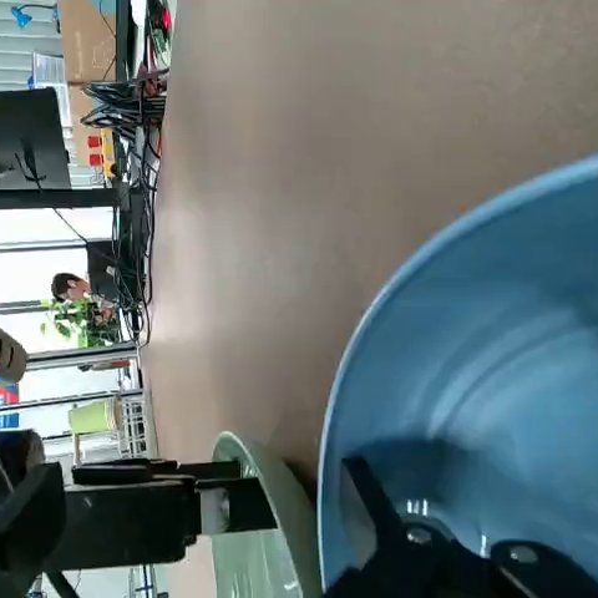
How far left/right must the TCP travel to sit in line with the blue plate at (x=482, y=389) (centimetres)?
right: 6.9
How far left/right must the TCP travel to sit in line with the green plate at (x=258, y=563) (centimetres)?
right: 2.3
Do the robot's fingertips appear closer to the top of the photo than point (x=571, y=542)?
yes
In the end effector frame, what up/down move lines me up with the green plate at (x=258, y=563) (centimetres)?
down: 11.6
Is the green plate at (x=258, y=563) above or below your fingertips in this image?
below
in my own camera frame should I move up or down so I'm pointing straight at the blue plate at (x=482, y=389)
up
